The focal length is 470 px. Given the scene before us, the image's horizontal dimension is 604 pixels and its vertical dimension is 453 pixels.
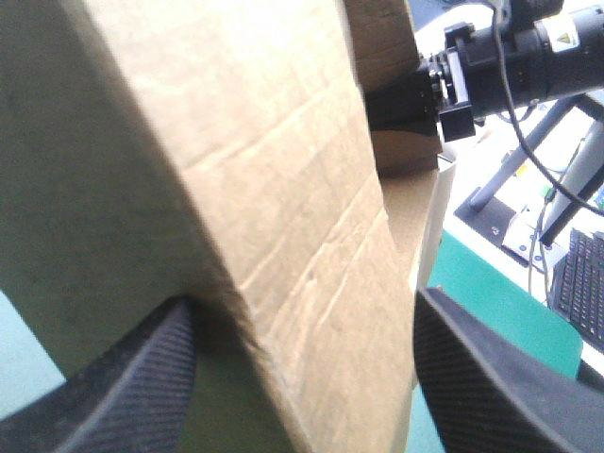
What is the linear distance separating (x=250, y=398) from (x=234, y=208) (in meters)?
0.054

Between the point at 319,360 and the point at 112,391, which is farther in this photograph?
the point at 319,360

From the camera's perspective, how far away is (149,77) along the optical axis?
0.328ft

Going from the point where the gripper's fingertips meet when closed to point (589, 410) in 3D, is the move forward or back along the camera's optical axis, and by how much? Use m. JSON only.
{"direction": "back", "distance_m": 0.055}

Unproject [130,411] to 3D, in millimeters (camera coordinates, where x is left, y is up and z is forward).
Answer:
(29, -36, 80)

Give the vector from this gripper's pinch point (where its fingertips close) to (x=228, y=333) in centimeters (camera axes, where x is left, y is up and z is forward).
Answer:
(1.9, -0.2, 0.0)

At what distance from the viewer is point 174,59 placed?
107 mm

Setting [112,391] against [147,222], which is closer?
[112,391]

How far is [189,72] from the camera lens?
112 millimetres

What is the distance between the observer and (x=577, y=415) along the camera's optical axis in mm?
64

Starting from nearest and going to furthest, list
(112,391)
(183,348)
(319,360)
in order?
(112,391) → (183,348) → (319,360)

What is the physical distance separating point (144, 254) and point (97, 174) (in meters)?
0.023

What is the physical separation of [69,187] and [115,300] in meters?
0.035

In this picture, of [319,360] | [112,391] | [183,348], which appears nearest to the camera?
[112,391]

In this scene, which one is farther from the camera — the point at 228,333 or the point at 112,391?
the point at 228,333

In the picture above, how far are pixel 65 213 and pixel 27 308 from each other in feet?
0.156

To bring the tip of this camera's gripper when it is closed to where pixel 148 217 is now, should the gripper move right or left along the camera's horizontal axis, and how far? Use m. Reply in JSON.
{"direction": "left", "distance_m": 0.037}

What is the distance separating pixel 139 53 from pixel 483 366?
0.294 ft

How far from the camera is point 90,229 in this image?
0.391ft

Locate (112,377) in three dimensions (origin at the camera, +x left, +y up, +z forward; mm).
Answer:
(32, -30, 81)

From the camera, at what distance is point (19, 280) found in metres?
0.141

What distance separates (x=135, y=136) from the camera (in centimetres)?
10.0

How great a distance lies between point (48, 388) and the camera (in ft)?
1.375

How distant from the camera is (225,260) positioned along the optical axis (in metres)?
0.114

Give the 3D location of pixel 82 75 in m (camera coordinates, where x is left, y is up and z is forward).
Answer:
(0.044, 0.026, 0.097)

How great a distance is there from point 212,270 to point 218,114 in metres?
0.040

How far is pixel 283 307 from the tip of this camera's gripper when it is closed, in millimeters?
16
